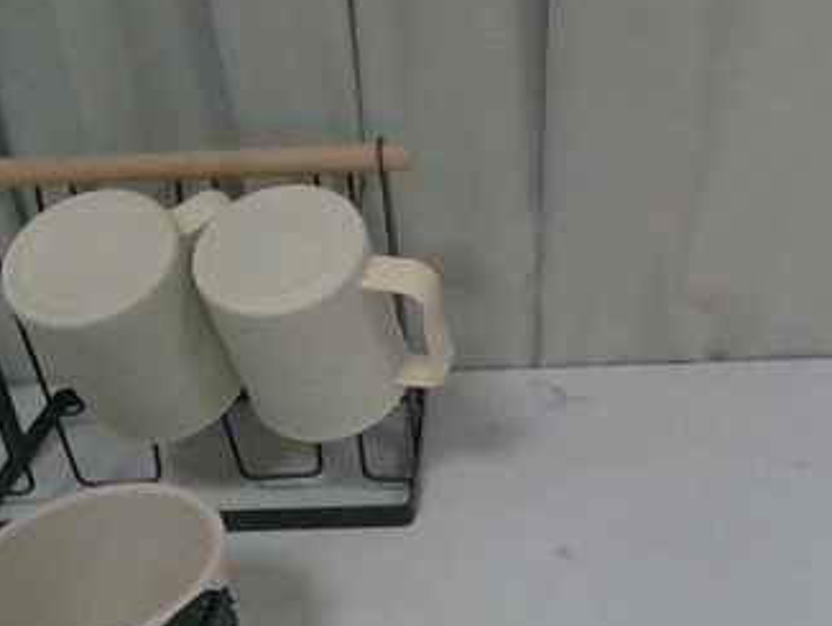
Q: If you numbered the white mug @ 85,573 and the cup @ 297,284 from left to right, which would get number 1: the white mug @ 85,573 or the cup @ 297,284?
A: the white mug
Q: If the image were rotated 180 degrees, which side of the white mug @ 85,573 would the cup @ 297,284 be on, left or right?
A: left
